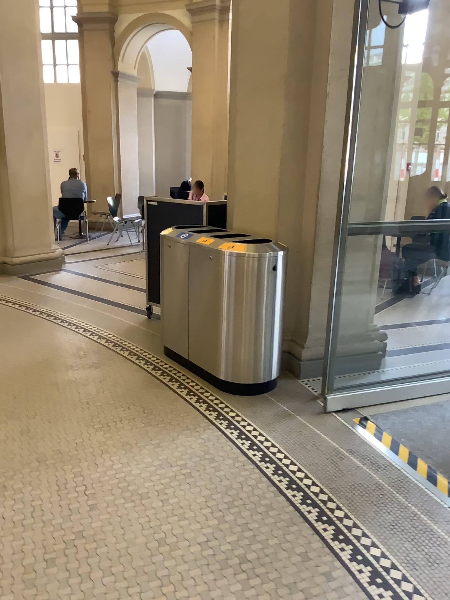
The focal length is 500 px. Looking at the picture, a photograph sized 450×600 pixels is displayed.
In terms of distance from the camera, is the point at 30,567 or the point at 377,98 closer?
the point at 30,567

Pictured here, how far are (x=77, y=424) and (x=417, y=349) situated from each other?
9.38 feet

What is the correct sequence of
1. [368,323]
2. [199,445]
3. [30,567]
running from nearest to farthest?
[30,567]
[199,445]
[368,323]

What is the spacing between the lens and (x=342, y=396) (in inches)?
132

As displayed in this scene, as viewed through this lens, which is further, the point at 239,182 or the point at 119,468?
the point at 239,182

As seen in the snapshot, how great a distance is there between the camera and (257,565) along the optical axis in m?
1.94

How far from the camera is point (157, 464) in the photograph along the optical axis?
2578 mm

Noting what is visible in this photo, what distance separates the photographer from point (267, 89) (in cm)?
348

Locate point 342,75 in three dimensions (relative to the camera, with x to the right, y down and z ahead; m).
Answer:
(0.67, -1.29, 2.88)

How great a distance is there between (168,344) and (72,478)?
1.64m

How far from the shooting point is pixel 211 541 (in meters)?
2.06

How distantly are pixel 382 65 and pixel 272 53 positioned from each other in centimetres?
74

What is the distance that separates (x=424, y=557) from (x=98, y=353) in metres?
2.76

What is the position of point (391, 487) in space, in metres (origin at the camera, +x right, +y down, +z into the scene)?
(0.81, 0.92, 2.44)

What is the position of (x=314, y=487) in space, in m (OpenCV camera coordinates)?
(0.43, 0.92, 2.42)

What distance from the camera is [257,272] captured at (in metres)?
3.12

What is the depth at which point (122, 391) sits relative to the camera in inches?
133

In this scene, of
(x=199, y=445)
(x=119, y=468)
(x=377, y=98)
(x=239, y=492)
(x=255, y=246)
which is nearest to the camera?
(x=239, y=492)

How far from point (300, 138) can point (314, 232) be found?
2.14 ft

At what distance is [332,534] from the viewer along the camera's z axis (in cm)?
211

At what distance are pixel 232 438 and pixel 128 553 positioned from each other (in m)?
0.97

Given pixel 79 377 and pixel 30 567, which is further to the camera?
pixel 79 377

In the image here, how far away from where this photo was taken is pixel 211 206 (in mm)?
4164
